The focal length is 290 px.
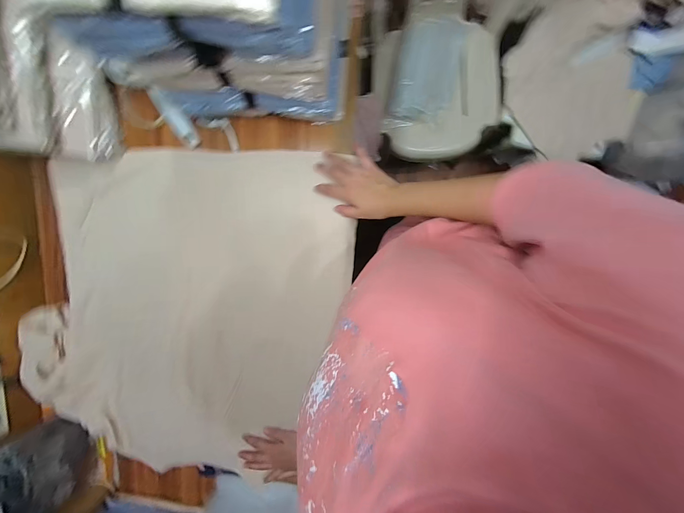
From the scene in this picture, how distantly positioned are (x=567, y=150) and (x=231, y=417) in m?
1.200

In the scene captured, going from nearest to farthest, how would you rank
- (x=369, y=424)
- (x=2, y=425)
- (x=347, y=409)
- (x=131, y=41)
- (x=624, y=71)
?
(x=369, y=424) < (x=347, y=409) < (x=131, y=41) < (x=2, y=425) < (x=624, y=71)

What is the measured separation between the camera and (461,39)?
0.868 m

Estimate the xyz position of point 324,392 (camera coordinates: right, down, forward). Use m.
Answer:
(-0.017, 0.132, 0.278)

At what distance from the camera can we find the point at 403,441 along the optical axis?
184mm

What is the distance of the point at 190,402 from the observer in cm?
58.7

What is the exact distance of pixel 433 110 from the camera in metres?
0.890

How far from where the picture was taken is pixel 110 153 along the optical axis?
20.00 inches

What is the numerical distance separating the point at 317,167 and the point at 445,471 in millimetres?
451

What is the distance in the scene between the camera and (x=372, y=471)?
196 mm

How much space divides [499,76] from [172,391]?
1.195m

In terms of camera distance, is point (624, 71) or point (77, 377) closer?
point (77, 377)

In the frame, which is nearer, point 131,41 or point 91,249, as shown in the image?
point 131,41

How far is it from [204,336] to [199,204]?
25.7 centimetres

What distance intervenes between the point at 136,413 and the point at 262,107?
65.5 cm

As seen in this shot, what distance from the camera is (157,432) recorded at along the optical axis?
0.605m

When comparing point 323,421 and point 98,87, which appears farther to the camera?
point 98,87

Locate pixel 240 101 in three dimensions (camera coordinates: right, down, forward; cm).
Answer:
(-15.3, -23.4, 43.4)

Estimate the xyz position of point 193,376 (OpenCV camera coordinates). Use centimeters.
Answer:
(-30.0, 24.2, 57.9)

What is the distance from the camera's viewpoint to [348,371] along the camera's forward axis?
26.4cm

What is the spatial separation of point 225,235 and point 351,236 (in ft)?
0.795

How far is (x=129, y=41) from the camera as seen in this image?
29.3 cm

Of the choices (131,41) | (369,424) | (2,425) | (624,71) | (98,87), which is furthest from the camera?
(624,71)
